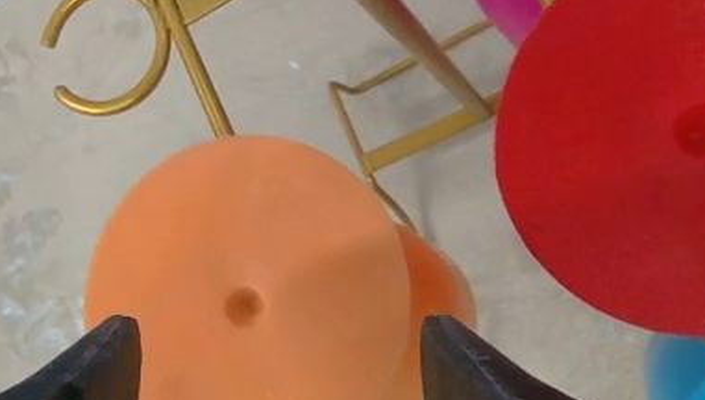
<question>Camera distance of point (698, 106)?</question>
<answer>Approximately 0.154 m.</answer>
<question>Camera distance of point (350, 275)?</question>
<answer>Approximately 0.170 m.</answer>
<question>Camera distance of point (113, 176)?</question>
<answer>Approximately 0.586 m.</answer>
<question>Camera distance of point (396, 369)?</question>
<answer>Approximately 0.165 m.</answer>
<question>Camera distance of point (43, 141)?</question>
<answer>Approximately 0.607 m.</answer>
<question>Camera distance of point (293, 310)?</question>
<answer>Approximately 0.172 m.</answer>
